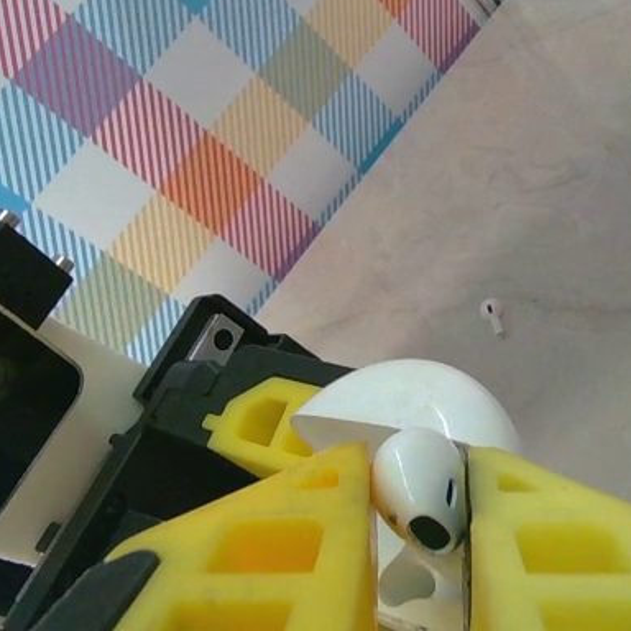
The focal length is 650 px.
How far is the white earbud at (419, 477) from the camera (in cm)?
7.8
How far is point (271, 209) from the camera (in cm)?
79.0
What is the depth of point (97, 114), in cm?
67.4
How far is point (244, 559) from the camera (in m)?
0.071
